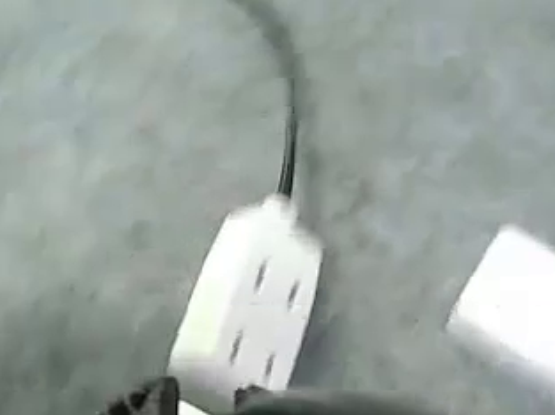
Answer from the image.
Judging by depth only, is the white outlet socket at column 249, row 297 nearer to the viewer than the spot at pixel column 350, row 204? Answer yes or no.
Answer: Yes.
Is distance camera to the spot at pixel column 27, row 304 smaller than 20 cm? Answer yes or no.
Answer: No.
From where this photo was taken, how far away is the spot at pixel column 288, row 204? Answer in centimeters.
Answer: 25.8 cm, roughly.
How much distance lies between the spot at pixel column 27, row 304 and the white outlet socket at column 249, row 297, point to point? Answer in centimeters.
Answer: Around 7.5 cm.
